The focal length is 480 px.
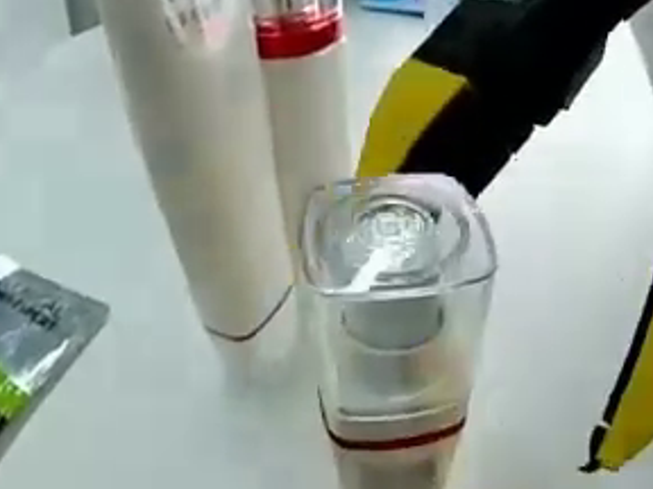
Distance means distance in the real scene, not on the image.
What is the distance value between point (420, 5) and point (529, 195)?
0.545 meters

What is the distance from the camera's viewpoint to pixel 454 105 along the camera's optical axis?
0.087 m

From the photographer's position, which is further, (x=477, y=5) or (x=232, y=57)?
(x=232, y=57)

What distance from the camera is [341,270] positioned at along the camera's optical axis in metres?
0.067

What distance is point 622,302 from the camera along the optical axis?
21.0cm

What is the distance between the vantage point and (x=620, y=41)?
65.6 cm

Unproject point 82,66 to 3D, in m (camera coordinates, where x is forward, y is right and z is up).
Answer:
(0.667, -0.397, 0.290)

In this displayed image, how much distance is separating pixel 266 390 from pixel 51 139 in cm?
39.8

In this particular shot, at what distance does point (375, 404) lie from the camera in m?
0.075

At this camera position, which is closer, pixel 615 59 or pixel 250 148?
pixel 250 148

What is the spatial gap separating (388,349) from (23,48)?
3.047 m

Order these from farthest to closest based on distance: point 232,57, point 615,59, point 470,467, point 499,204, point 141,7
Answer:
point 615,59 → point 499,204 → point 470,467 → point 232,57 → point 141,7

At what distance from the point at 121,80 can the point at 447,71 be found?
78 millimetres

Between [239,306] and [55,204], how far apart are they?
0.817 ft

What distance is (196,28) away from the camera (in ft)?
0.365

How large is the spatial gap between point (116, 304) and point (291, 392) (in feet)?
0.369

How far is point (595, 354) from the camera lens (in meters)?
0.188

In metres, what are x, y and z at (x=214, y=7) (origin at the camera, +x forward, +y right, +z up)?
(0.116, -0.031, 0.064)

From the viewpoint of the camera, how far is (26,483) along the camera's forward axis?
0.514ft

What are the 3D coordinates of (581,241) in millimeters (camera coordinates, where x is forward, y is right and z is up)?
(249, 146, 4)

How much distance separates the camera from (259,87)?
143mm

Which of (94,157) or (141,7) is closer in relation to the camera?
(141,7)

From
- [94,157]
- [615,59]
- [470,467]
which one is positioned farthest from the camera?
[615,59]
